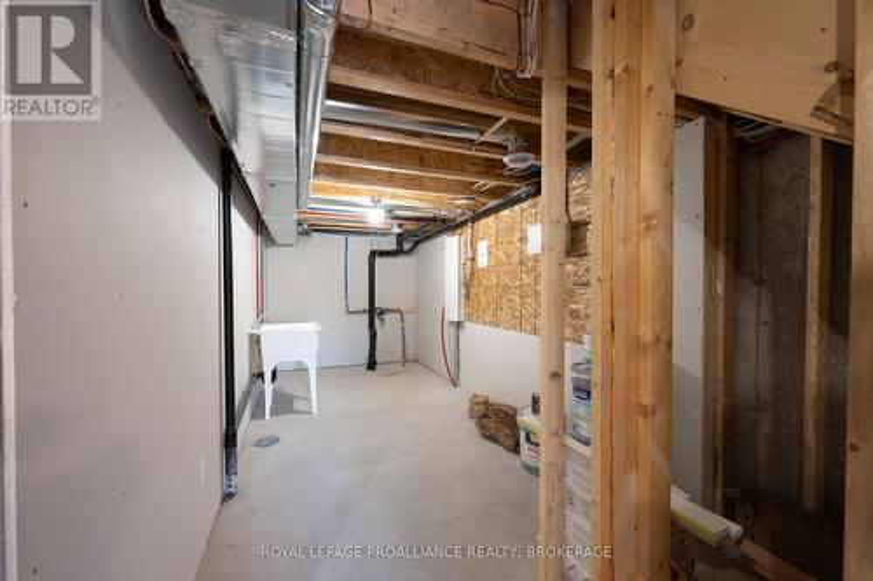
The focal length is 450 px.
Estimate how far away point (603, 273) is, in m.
1.587
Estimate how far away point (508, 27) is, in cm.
183.7
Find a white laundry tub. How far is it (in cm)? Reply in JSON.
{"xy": [288, 353], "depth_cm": 432.8}
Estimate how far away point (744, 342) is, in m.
2.395
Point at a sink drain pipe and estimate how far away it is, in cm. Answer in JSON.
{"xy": [229, 320], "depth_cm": 292.3}
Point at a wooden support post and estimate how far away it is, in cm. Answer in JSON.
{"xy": [718, 309], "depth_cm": 237.8}
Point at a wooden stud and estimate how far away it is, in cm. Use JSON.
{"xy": [709, 311], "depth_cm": 237.7}
